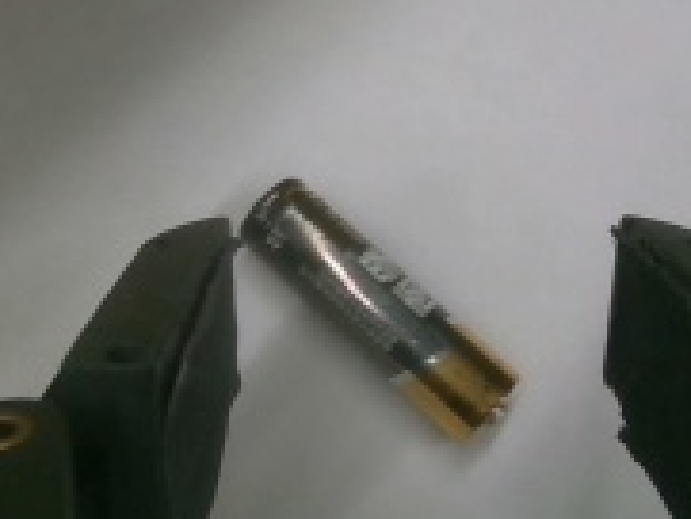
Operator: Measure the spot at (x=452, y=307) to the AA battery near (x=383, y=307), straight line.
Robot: Estimated: 1.7 cm.
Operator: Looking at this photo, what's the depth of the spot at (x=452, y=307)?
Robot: Roughly 14.2 cm from the viewpoint.
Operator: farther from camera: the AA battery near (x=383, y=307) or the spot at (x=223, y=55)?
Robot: The spot at (x=223, y=55) is the farther one.
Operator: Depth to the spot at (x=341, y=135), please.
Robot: It's about 15.2 cm away.
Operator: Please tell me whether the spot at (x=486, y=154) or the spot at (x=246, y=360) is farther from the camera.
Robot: It's the spot at (x=486, y=154).
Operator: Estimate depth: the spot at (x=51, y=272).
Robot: Roughly 13.5 cm.
